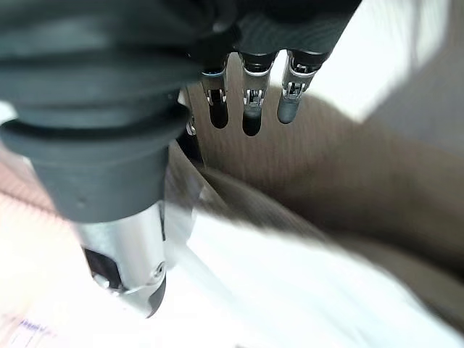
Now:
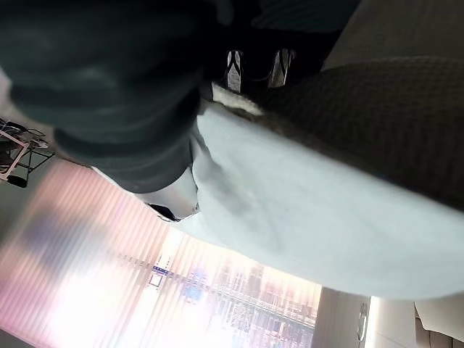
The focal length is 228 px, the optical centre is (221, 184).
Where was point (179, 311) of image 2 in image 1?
out of view
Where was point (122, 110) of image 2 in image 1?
moved
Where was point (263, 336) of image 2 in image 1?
out of view
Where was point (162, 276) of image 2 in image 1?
[36, 335]
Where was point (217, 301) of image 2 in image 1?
out of view
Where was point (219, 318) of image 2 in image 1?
out of view
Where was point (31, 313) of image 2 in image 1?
out of view
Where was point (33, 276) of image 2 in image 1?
out of view
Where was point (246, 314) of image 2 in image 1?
out of view
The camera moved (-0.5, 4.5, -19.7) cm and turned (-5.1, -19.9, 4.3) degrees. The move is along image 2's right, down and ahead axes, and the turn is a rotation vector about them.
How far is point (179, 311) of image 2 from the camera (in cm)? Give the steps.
In image 1: out of view, so can't triangulate
Depth by eye ≈ 163.8 cm
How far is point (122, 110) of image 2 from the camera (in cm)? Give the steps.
In image 1: it moved, so can't triangulate
Depth by eye ≈ 10.9 cm
